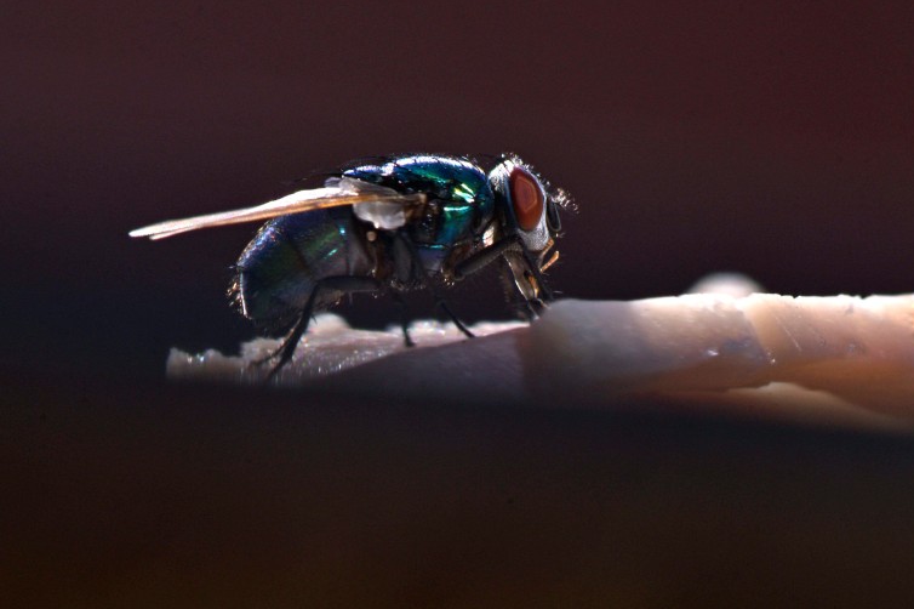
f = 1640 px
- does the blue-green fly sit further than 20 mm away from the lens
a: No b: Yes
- b
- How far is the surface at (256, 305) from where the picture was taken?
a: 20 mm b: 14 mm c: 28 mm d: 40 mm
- d
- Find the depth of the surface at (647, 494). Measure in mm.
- 23 mm
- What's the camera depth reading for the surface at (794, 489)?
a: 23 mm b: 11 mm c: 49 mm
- a
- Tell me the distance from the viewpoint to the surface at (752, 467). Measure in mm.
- 23 mm
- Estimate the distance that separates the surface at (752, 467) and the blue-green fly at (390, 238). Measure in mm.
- 20 mm
